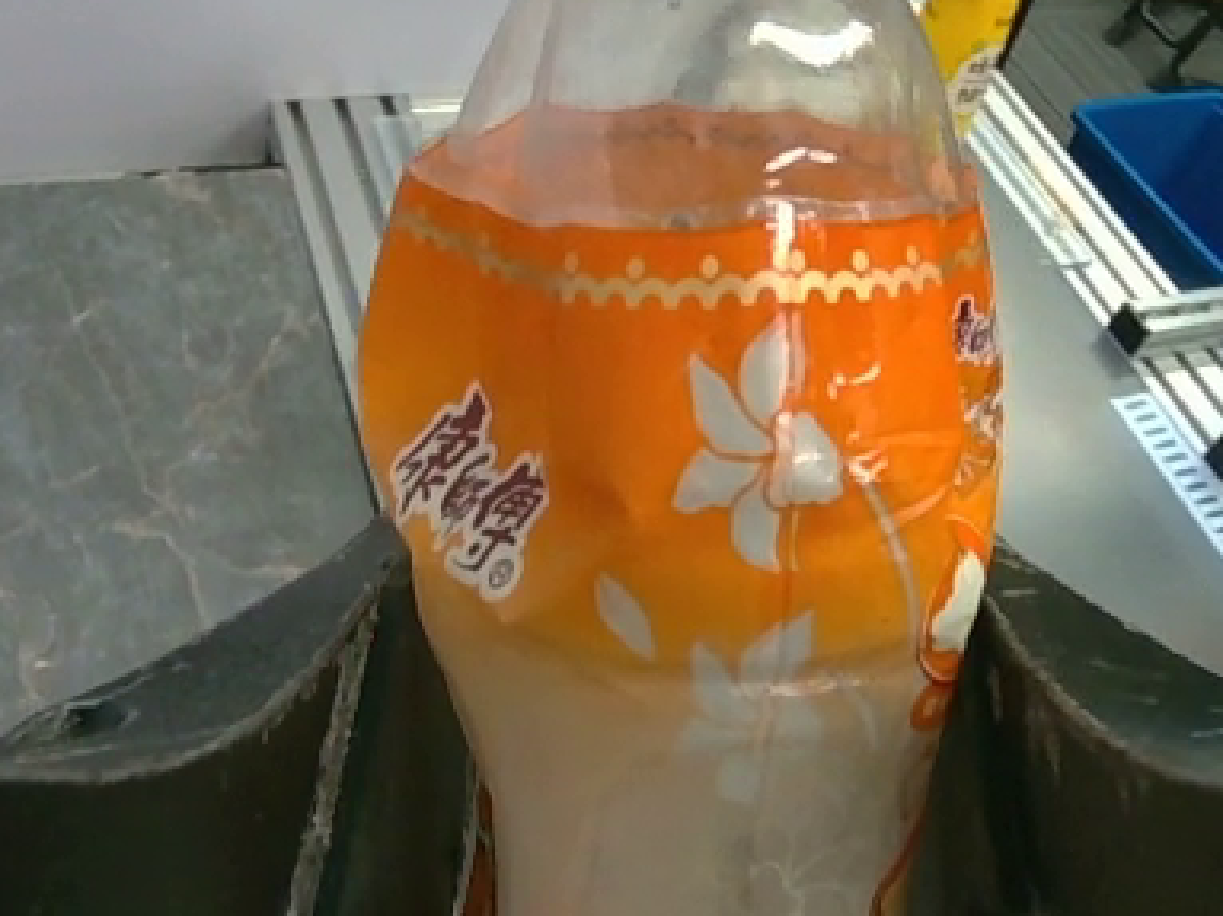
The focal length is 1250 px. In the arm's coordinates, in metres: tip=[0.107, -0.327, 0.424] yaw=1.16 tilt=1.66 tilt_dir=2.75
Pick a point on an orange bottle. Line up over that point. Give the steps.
Orange bottle: pixel (688, 381)
Spot straight below the gripper: (681, 476)
Error right in the picture ≈ -0.011 m
Error up in the picture ≈ -0.037 m, after correcting for the viewing angle (in raw pixels, the point is above the landing spot)
Picture right, in the arm's axes = (cos(yaw), sin(yaw)) = (cos(1.16), sin(1.16)) = (0.399, 0.917)
Picture up, in the arm's axes = (-sin(yaw), cos(yaw)) = (-0.917, 0.399)
Move = error right * picture right + error up * picture up = -0.011 * (0.399, 0.917) + (-0.037) * (-0.917, 0.399) = (0.030, -0.025) m
Goal = tip + move = (0.107, -0.327) + (0.030, -0.025) = (0.137, -0.352) m
Distance to move = sqrt(0.030^2 + (-0.025)^2) = 0.039 m
Lined up before moving (within 0.02 m)? 0.039 >= 0.02, so no
